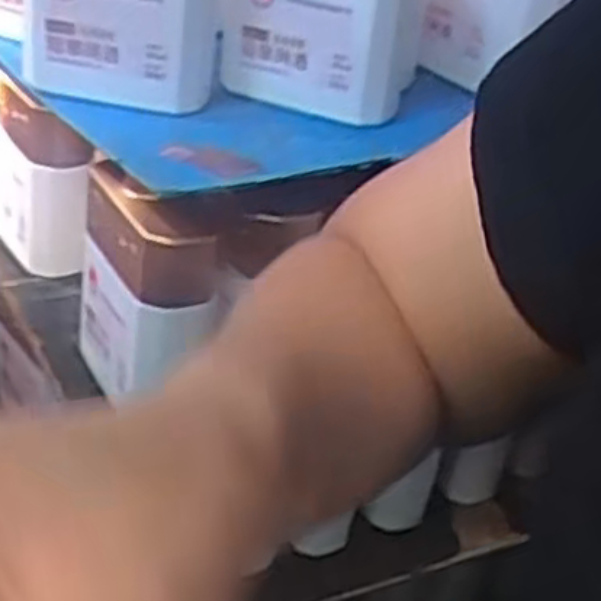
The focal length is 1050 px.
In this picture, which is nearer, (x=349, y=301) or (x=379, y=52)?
(x=349, y=301)

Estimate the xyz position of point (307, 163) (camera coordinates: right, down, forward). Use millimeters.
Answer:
(3, -74, 574)

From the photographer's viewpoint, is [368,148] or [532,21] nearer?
[368,148]

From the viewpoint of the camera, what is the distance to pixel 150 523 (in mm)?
166

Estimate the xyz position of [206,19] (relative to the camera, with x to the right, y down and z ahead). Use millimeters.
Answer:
(-54, -160, 603)

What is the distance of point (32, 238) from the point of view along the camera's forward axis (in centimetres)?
75.8

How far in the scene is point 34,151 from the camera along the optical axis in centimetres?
71.8

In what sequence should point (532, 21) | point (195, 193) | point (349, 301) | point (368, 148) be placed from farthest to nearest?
1. point (532, 21)
2. point (368, 148)
3. point (195, 193)
4. point (349, 301)

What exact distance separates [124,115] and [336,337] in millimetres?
344

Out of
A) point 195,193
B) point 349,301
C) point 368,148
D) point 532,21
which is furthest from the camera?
point 532,21

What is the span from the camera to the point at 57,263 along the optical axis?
767 mm

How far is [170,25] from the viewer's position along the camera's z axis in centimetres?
58.9

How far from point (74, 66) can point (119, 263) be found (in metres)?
0.119

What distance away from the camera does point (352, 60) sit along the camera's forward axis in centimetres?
61.1

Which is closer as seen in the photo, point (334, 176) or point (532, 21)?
point (334, 176)

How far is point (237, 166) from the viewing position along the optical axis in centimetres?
56.4

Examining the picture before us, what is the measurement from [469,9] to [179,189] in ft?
0.843

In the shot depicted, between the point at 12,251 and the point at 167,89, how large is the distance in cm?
23.7

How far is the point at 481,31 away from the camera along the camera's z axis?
2.251 ft

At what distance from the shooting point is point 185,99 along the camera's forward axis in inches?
24.33

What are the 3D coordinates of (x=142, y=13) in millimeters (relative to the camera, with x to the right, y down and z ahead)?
(-88, -159, 586)

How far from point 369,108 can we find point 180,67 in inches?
4.43

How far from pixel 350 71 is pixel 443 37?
0.124m
